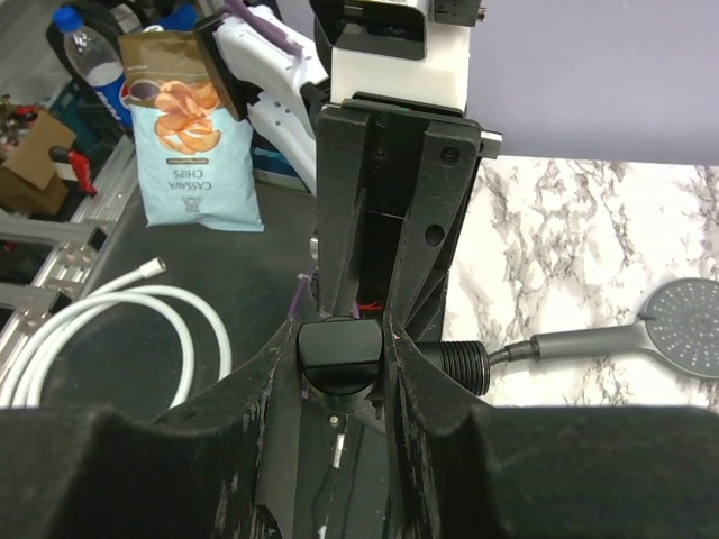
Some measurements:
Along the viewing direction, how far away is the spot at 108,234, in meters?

0.707 m, roughly.

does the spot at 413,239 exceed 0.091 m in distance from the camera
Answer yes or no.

yes

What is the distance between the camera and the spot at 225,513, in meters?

I'd estimate 0.065 m.

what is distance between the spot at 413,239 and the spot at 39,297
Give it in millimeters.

Approximately 652 mm.

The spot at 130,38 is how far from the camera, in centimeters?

Maybe 60.5 cm.

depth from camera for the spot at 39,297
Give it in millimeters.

Maybe 622 mm.

